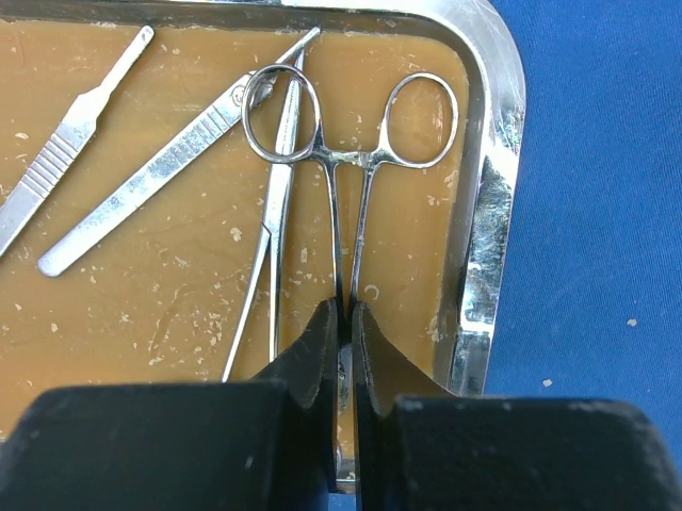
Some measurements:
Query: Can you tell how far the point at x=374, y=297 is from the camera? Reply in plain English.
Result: Somewhere near 15.0 cm.
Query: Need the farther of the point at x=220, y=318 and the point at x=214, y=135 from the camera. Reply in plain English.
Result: My answer is the point at x=220, y=318.
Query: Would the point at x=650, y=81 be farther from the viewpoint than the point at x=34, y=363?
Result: no
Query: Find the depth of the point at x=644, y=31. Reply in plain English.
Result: That's 12.4 cm.
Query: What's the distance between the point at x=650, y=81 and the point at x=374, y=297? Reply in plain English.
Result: Close to 11.1 cm.
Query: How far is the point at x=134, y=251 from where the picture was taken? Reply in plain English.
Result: Around 14.6 cm.
